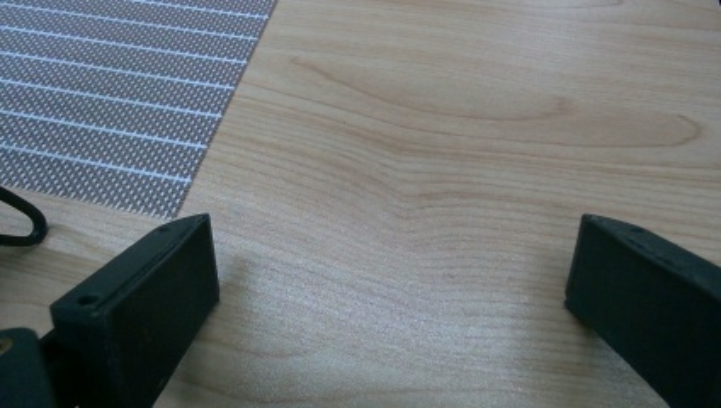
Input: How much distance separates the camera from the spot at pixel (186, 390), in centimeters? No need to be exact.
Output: 9
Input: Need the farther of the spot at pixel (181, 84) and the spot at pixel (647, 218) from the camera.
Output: spot at pixel (181, 84)
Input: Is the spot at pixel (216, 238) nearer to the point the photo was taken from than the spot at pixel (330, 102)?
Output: Yes.
